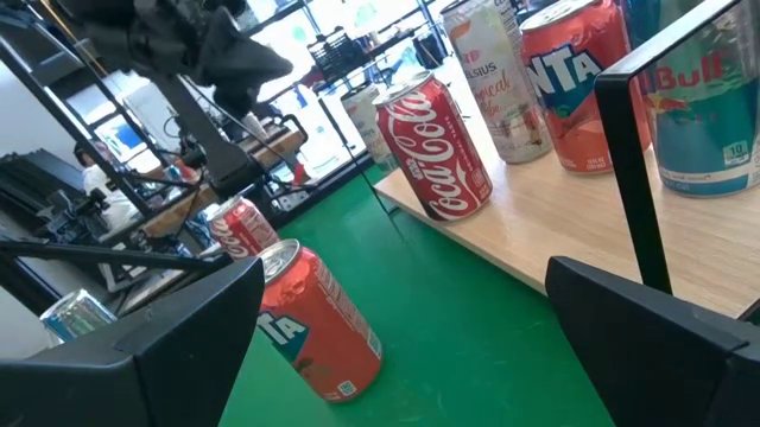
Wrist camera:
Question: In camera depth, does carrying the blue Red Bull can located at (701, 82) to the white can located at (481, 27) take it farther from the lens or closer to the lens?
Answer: farther

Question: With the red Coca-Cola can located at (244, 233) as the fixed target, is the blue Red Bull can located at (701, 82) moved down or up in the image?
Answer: down

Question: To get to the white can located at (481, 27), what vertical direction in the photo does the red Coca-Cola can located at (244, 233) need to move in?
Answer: up

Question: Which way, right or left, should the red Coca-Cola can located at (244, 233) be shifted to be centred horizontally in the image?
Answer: right

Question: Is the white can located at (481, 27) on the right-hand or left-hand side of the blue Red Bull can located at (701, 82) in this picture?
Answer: left

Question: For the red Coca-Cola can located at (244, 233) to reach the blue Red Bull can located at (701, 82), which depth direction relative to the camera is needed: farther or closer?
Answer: closer

